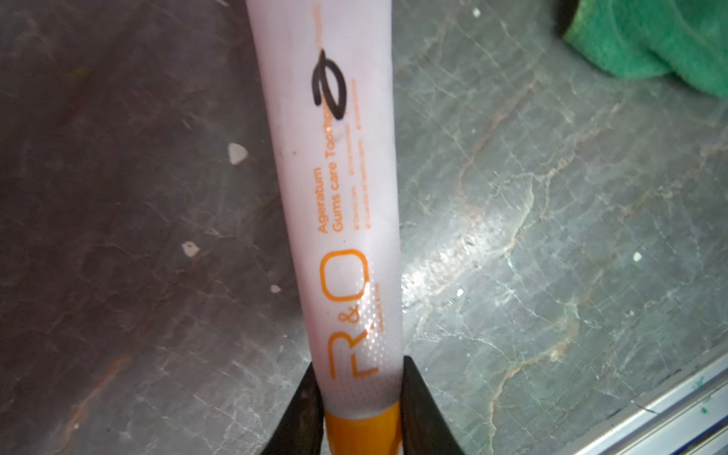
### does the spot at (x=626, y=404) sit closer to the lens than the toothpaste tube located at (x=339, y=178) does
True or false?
False

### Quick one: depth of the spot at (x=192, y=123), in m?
That's 0.115 m.

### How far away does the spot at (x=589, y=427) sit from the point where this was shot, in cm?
Looks like 15.4 cm.

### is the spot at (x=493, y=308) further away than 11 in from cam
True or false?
False

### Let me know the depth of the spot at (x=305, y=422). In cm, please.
Its depth is about 6.8 cm.

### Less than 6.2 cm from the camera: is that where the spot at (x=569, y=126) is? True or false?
False

